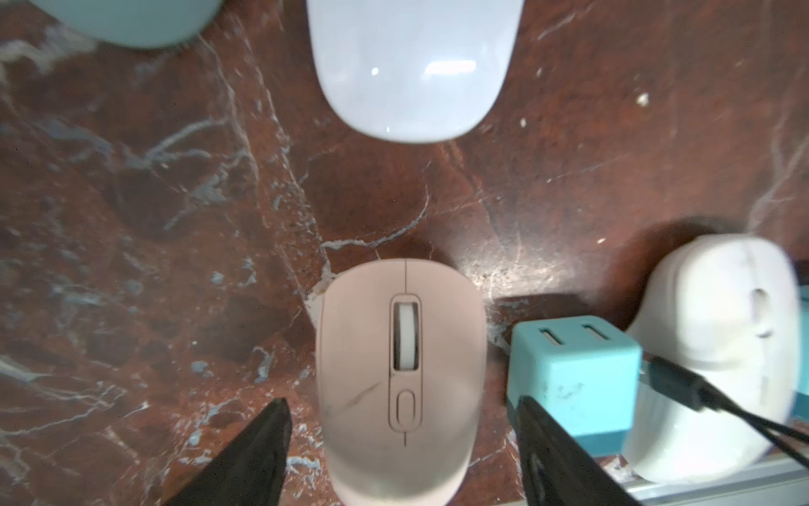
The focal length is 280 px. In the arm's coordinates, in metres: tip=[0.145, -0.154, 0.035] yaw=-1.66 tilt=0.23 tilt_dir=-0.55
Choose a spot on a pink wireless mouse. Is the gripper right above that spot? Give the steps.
Pink wireless mouse: pixel (400, 371)
Where the gripper would land: (402, 412)
Offset right in the picture ≈ -0.002 m
Offset up in the picture ≈ 0.017 m
Picture right, in the arm's axes = (cos(yaw), sin(yaw)) = (cos(-1.66), sin(-1.66)) = (-0.089, -0.996)
Picture up, in the arm's axes = (-sin(yaw), cos(yaw)) = (0.996, -0.089)
Move = offset right × picture right + offset up × picture up = -0.002 × (-0.089, -0.996) + 0.017 × (0.996, -0.089) = (0.017, 0.000) m
New position = tip + move = (0.145, -0.154) + (0.017, 0.000) = (0.162, -0.154) m
Distance to move = √(0.017² + 0.000²) = 0.017 m
Lined up (within 0.02 m)? 0.017 < 0.02, so yes
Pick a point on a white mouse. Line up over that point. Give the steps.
White mouse: pixel (718, 350)
Where the gripper would land: (402, 412)
Offset right in the picture ≈ 0.112 m
Offset up in the picture ≈ 0.014 m
Picture right, in the arm's axes = (cos(yaw), sin(yaw)) = (cos(-1.66), sin(-1.66)) = (-0.089, -0.996)
Picture up, in the arm's axes = (-sin(yaw), cos(yaw)) = (0.996, -0.089)
Move = offset right × picture right + offset up × picture up = 0.112 × (-0.089, -0.996) + 0.014 × (0.996, -0.089) = (0.004, -0.113) m
New position = tip + move = (0.145, -0.154) + (0.004, -0.113) = (0.149, -0.267) m
Distance to move = √(0.004² + (-0.113)²) = 0.113 m
Lined up before moving (within 0.02 m)? 0.113 ≥ 0.02, so no
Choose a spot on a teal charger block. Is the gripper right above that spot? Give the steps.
Teal charger block: pixel (570, 371)
Where the gripper would land: (402, 412)
Offset right in the picture ≈ 0.059 m
Offset up in the picture ≈ 0.008 m
Picture right, in the arm's axes = (cos(yaw), sin(yaw)) = (cos(-1.66), sin(-1.66)) = (-0.089, -0.996)
Picture up, in the arm's axes = (-sin(yaw), cos(yaw)) = (0.996, -0.089)
Move = offset right × picture right + offset up × picture up = 0.059 × (-0.089, -0.996) + 0.008 × (0.996, -0.089) = (0.003, -0.059) m
New position = tip + move = (0.145, -0.154) + (0.003, -0.059) = (0.148, -0.213) m
Distance to move = √(0.003² + (-0.059)²) = 0.059 m
Lined up (within 0.02 m)? 0.059 ≥ 0.02, so no
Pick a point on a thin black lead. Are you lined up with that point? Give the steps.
Thin black lead: pixel (683, 387)
Where the gripper would land: (402, 412)
Offset right in the picture ≈ 0.095 m
Offset up in the picture ≈ 0.005 m
Picture right, in the arm's axes = (cos(yaw), sin(yaw)) = (cos(-1.66), sin(-1.66)) = (-0.089, -0.996)
Picture up, in the arm's axes = (-sin(yaw), cos(yaw)) = (0.996, -0.089)
Move = offset right × picture right + offset up × picture up = 0.095 × (-0.089, -0.996) + 0.005 × (0.996, -0.089) = (-0.003, -0.095) m
New position = tip + move = (0.145, -0.154) + (-0.003, -0.095) = (0.142, -0.249) m
Distance to move = √((-0.003)² + (-0.095)²) = 0.095 m
Lined up (within 0.02 m)? 0.095 ≥ 0.02, so no
